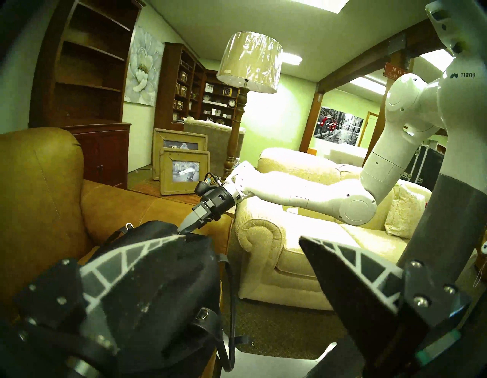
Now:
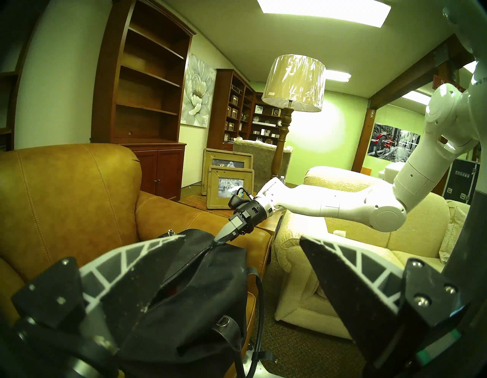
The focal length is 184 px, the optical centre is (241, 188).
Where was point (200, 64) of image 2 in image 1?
[147, 37]
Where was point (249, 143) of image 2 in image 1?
[202, 123]
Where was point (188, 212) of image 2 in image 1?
[140, 200]
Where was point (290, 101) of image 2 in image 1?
[246, 81]
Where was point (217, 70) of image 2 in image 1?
[165, 44]
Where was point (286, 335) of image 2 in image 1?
[250, 311]
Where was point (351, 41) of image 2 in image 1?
[306, 24]
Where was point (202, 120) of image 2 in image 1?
[148, 98]
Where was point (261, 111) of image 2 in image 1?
[212, 90]
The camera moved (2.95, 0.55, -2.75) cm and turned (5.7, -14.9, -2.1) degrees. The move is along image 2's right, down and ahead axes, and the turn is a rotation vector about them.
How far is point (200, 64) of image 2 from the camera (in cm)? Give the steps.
In image 1: (147, 37)
Lens distortion: too large to triangulate
Depth ~ 268.3 cm
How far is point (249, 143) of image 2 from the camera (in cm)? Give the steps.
In image 1: (202, 123)
Lens distortion: small
With the camera's turn undone = (202, 123) rotated by (-5.7, 14.9, 2.1) degrees = (253, 144)
Shift in x = 253 - 249 = 4 px, too small to triangulate
Depth ~ 230.6 cm
